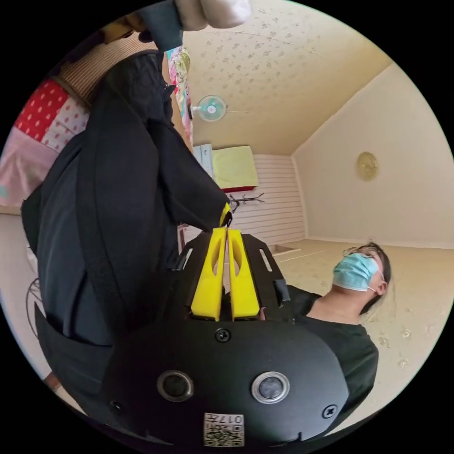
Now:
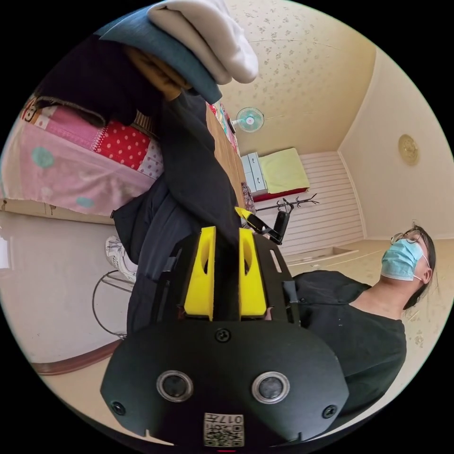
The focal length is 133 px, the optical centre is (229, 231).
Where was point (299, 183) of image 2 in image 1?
[248, 181]
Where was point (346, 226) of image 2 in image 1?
[289, 226]
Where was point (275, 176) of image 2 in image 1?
[225, 171]
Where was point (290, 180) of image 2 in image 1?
[239, 177]
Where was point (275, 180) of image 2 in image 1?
[224, 175]
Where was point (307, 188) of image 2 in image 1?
[255, 187]
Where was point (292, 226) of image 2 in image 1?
[236, 223]
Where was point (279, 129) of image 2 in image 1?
[239, 124]
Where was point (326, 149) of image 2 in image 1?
[280, 152]
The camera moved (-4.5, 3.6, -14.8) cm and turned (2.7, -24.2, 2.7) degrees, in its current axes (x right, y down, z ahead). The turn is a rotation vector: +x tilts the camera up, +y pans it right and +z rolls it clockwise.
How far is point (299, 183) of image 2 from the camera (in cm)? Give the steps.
Match in image 1: (248, 181)
Lens distortion: too large to triangulate
Estimated depth: about 319.0 cm
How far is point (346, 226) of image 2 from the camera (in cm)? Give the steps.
Match in image 1: (289, 226)
Lens distortion: too large to triangulate
Estimated depth: about 313.3 cm
